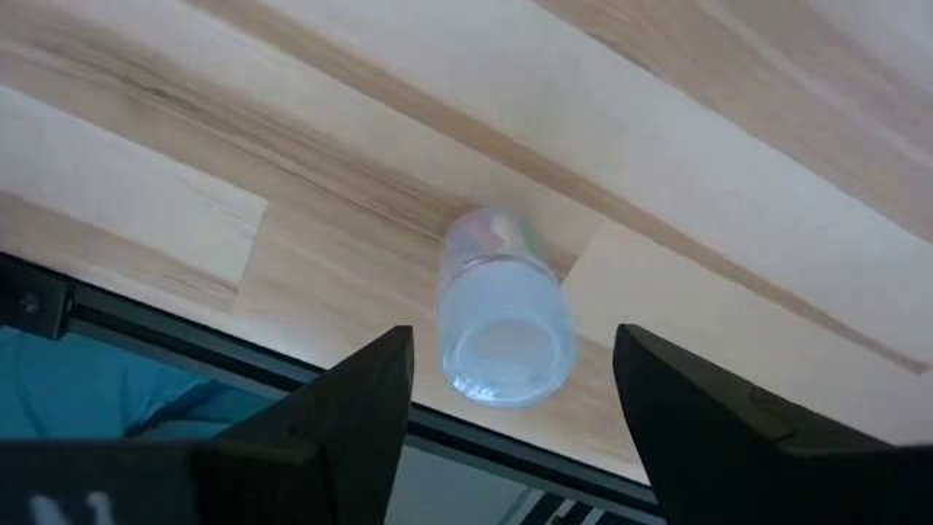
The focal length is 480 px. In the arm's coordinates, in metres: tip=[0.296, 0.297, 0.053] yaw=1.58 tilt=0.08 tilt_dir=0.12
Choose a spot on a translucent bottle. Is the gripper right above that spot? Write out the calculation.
Translucent bottle: at (505, 328)
Where the gripper would land: (514, 333)
Offset right in the image ≈ -0.002 m
Offset up in the image ≈ 0.001 m
Image right, in the arm's axes = (cos(yaw), sin(yaw)) = (cos(1.58), sin(1.58)) = (-0.009, 1.000)
Image up, in the arm's axes = (-sin(yaw), cos(yaw)) = (-1.000, -0.009)
Move = offset right * image right + offset up * image up = -0.002 * (-0.009, 1.000) + 0.001 * (-1.000, -0.009) = (-0.001, -0.002) m
New position = tip + move = (0.296, 0.297) + (-0.001, -0.002) = (0.295, 0.295) m
Distance to move = sqrt((-0.001)^2 + (-0.002)^2) = 0.002 m
Lined up (within 0.02 m)? 0.002 < 0.02, so yes
